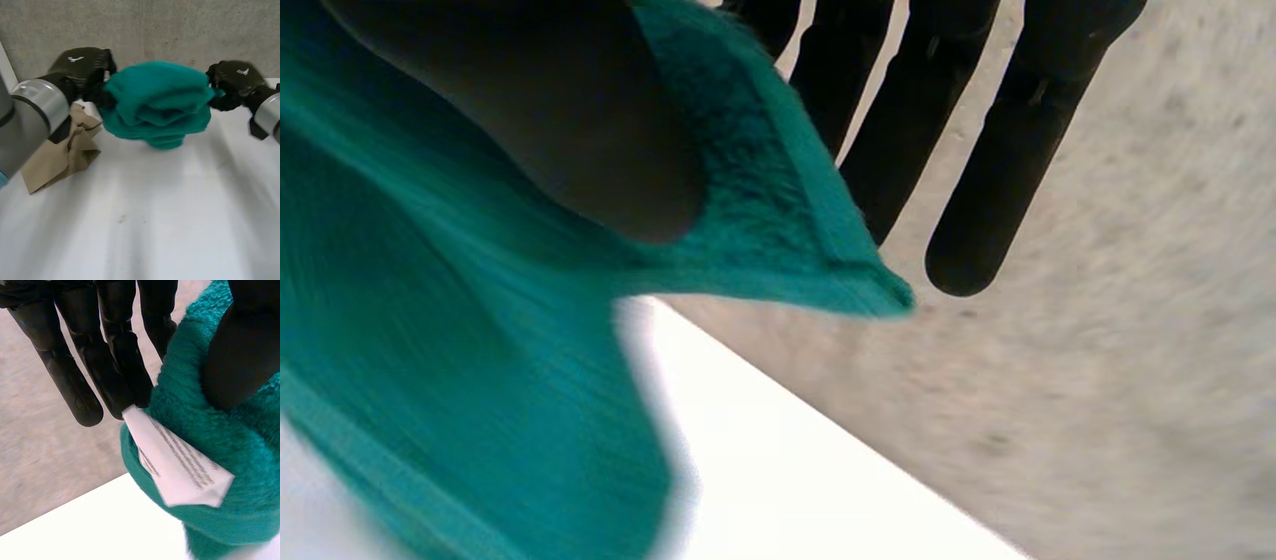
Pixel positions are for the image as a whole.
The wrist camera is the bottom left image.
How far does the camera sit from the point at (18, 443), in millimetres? 588
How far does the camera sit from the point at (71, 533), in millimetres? 496
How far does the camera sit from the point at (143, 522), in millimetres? 454
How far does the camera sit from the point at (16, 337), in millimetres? 571
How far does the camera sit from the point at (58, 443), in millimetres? 630
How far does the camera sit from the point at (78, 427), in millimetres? 649
